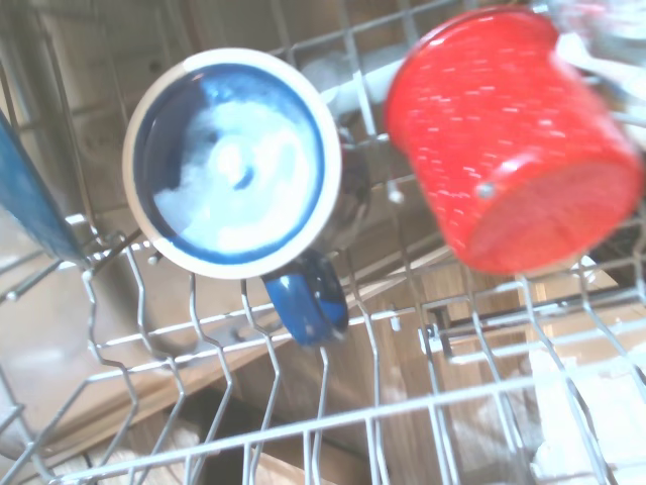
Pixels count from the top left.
For the spot at (187, 276) versus the spot at (506, 200), the deeper object is the spot at (187, 276).
For the spot at (429, 189) versus the spot at (39, 182), the deeper object is the spot at (429, 189).
The image puts the spot at (253, 208) at a depth of 24 centimeters.
As the crow flies, the spot at (253, 208) to the spot at (138, 144) is 5 centimeters.
The straight-line distance between the spot at (39, 182) and the spot at (506, 200) is 17 centimeters.
Going straight from the spot at (429, 189) to the spot at (285, 153) covers 7 centimeters.
The distance between the lens and the spot at (285, 153) is 23 centimeters.
Measured from the camera, the spot at (138, 144) is 24 centimeters away.
